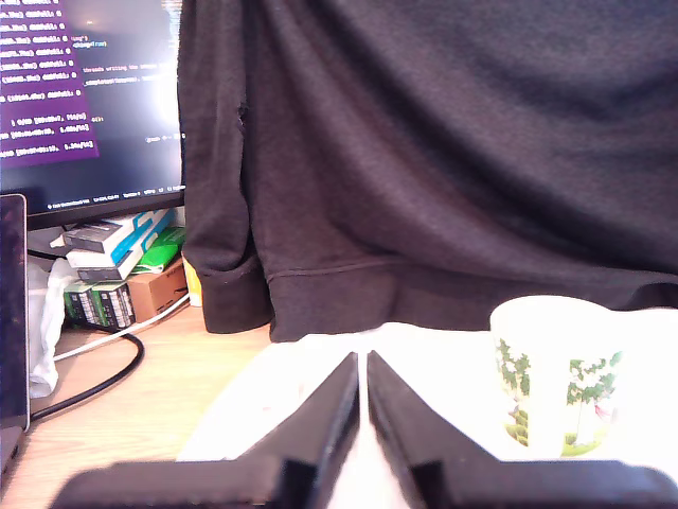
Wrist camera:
From where the picture was taken, the lit monitor seen at x=91, y=95 is about 498 millimetres away.
Of point x=376, y=103 and point x=125, y=473, the one with the larger depth is point x=376, y=103.
When point x=232, y=321 and point x=658, y=449 are compared by camera distance, the farther is point x=232, y=321.
The estimated depth of point x=60, y=36 from the camera is 474 millimetres.
distance from the lit monitor seen at x=91, y=95 to point x=60, y=36 is roughly 60 millimetres
The photo places point x=435, y=109 at a depth of 394 millimetres.
From the viewpoint of this photo, point x=532, y=140 is 398 millimetres away.
